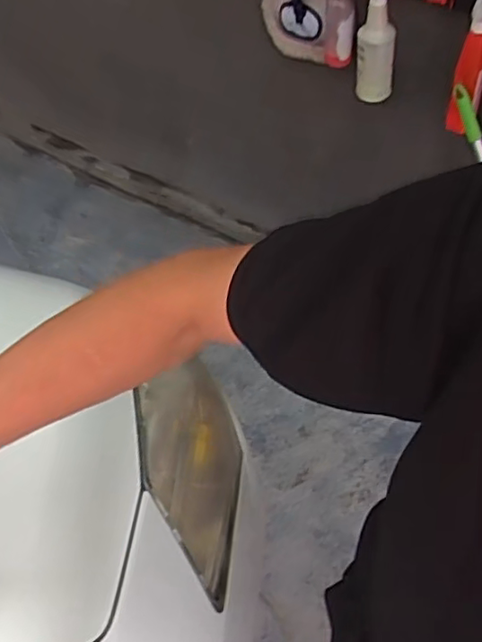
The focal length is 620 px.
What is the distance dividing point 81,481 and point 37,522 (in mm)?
67

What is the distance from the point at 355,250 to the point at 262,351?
0.09 m

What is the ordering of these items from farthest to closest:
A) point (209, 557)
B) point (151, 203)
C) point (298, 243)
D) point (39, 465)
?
point (151, 203) > point (209, 557) > point (39, 465) > point (298, 243)

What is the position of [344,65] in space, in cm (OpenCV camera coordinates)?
(25.4, -62.5, 156.2)

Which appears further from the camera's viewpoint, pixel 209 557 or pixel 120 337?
pixel 209 557

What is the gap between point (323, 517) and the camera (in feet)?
5.32

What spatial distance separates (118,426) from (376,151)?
1.25 meters

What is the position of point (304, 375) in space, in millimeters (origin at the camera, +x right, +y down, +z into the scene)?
(39, 34, 382)

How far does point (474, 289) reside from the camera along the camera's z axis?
0.854 ft

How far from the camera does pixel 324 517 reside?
162.2 centimetres

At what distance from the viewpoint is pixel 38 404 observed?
470mm

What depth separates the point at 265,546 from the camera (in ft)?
5.10

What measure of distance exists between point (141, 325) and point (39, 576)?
0.31m

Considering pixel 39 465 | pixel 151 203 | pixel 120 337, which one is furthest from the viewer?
pixel 151 203

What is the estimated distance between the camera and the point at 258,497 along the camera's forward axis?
1.62 meters

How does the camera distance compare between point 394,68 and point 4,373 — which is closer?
point 4,373

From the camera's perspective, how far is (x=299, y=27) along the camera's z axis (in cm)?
163.6

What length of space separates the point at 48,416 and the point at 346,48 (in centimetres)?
132.7

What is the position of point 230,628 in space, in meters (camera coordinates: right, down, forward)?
(-0.025, 0.702, 1.388)

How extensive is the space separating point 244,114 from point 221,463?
41.32 inches

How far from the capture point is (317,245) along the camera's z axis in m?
0.36

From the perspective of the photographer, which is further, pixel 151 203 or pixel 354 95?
pixel 151 203

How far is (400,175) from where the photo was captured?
1800mm
